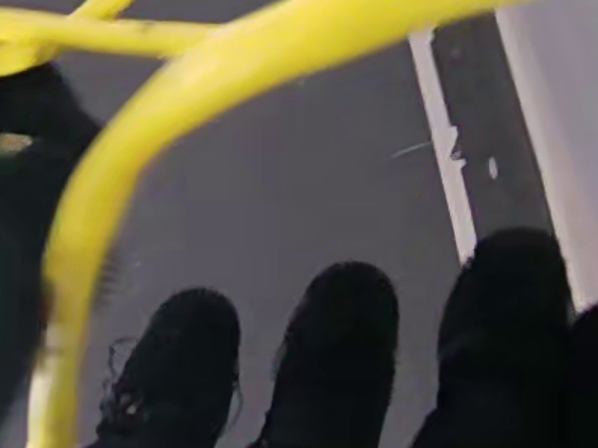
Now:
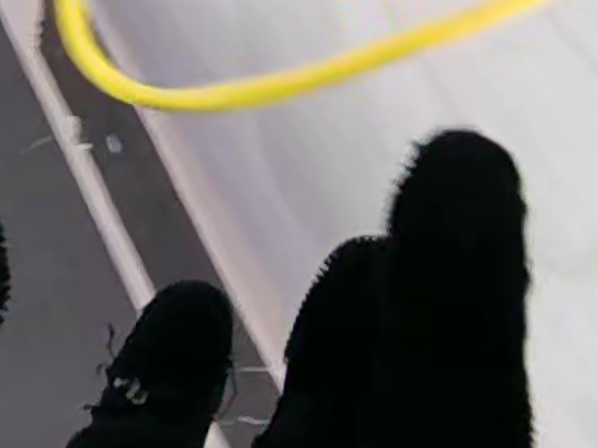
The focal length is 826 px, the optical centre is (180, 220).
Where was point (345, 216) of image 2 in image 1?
out of view
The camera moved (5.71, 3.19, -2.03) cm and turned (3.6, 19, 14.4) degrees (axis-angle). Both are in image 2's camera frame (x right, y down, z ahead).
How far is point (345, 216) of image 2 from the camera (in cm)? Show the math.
Match in image 1: out of view, so can't triangulate
Estimated depth ≈ 31.4 cm
